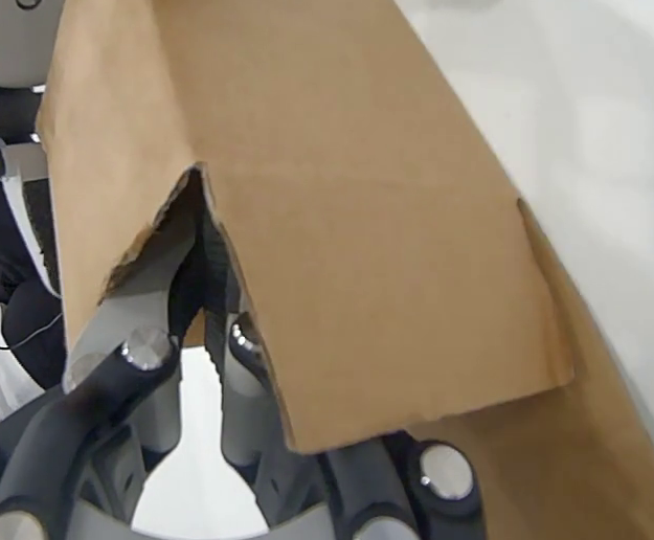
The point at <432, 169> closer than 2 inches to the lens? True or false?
False.
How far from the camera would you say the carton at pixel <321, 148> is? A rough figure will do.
Approximately 3 inches.
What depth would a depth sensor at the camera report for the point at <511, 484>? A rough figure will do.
Approximately 5 inches.
